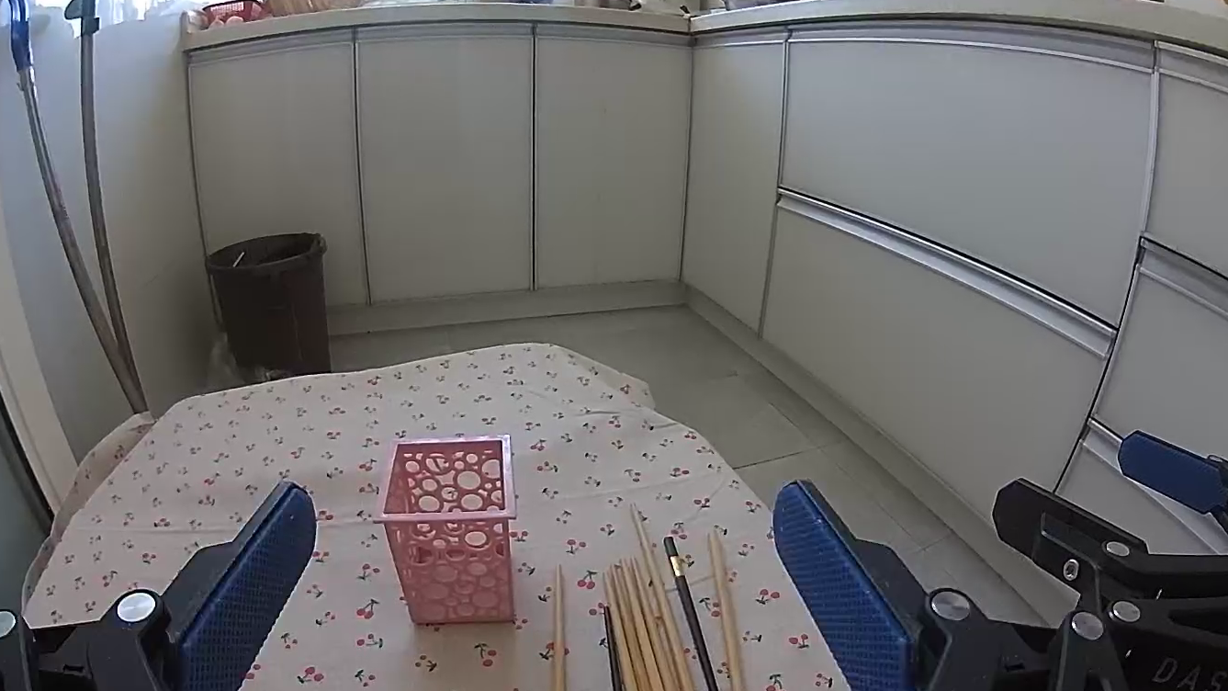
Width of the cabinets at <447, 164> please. My estimate is 40.0 cm.
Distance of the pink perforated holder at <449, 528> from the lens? About 29.3 cm.
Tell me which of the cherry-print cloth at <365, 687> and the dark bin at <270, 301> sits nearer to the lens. The cherry-print cloth, I think.
